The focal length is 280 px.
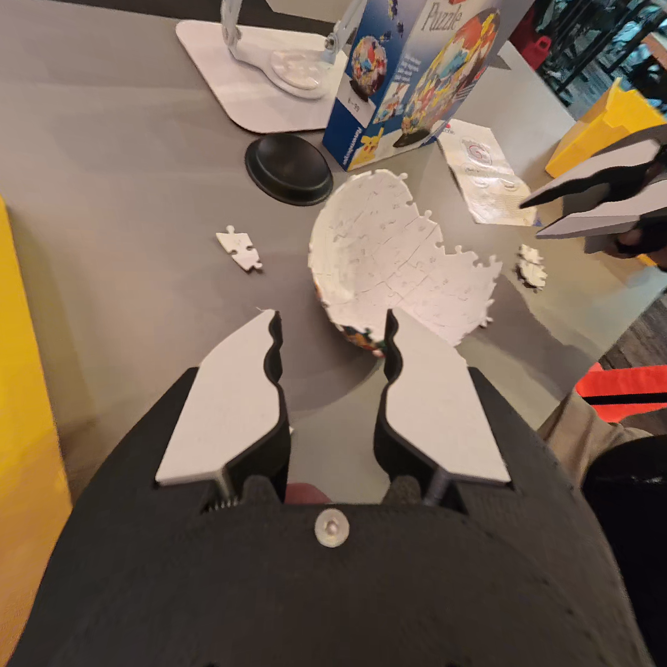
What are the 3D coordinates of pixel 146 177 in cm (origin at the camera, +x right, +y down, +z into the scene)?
(-15.4, -12.9, 23.1)

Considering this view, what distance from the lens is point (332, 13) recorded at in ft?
1.446

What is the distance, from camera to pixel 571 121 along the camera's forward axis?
65.8cm

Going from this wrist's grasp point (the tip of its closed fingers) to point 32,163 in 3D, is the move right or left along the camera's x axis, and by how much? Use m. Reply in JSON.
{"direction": "left", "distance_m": 0.219}

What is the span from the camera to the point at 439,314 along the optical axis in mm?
208

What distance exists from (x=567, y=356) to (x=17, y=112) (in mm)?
575

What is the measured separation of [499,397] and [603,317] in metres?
0.467

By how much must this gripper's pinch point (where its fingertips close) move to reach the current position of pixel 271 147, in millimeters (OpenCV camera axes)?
(-61, -173, 133)

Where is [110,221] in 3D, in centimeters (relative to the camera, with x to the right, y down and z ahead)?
(-16.6, -8.3, 20.8)

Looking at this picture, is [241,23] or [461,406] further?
[241,23]

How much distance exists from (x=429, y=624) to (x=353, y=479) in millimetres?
177

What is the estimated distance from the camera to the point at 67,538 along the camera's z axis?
2.01 inches

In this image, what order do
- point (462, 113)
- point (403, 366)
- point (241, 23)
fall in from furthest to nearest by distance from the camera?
point (462, 113) > point (241, 23) > point (403, 366)

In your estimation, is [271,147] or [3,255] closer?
[3,255]

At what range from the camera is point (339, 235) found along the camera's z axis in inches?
7.91

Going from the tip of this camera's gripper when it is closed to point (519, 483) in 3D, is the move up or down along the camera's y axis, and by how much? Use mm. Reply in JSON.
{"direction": "down", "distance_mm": 42}

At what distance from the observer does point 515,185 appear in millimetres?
443

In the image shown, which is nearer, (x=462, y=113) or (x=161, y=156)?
(x=161, y=156)

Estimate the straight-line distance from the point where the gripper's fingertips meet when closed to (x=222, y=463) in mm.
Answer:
93

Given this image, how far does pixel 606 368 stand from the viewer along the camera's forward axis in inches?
60.94

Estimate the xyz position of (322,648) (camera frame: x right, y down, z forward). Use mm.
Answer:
(-2, 42, 37)

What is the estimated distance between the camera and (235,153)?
10.76 inches

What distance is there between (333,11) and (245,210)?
0.451 metres

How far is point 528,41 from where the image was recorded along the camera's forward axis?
7.827ft

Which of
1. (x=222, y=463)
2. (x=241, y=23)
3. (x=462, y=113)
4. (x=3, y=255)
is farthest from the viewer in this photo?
(x=462, y=113)

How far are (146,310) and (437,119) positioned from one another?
40.3 centimetres

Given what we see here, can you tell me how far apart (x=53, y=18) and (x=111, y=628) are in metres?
0.453
